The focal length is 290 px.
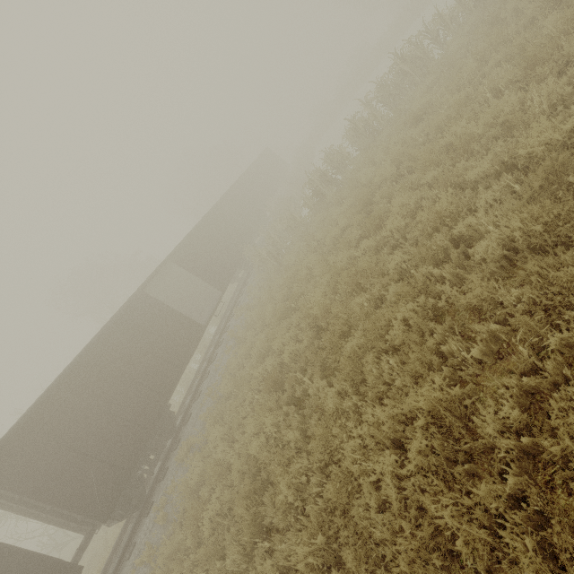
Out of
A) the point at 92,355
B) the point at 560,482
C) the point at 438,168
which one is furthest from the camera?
the point at 92,355

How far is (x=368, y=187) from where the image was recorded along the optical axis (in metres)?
9.70

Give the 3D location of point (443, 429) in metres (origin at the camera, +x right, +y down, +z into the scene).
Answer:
(1.85, 1.68, 3.39)

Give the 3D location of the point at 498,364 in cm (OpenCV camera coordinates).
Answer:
(255, 94, 347)

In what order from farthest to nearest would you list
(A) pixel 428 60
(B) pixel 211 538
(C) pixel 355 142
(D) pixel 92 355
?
1. (C) pixel 355 142
2. (A) pixel 428 60
3. (D) pixel 92 355
4. (B) pixel 211 538

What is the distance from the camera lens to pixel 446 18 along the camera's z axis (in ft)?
37.5

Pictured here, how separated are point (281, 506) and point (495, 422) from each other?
347 cm

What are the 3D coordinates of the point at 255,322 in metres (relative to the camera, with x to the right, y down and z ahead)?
(-1.43, 1.59, 12.86)

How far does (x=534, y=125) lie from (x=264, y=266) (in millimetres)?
14226

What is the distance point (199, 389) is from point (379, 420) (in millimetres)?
11202

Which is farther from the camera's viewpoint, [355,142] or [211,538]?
[355,142]

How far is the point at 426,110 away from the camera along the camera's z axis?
391 inches

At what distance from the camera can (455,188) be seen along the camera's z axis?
232 inches

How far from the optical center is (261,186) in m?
28.6

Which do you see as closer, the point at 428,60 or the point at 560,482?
the point at 560,482

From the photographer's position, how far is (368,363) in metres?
5.05

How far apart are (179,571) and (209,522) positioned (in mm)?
1231

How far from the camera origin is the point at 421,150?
7906mm

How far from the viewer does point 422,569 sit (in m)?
2.68

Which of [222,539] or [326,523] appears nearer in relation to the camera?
[326,523]

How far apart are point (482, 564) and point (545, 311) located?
2.64 m

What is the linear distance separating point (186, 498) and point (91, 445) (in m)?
3.61

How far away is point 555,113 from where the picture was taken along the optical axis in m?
4.71
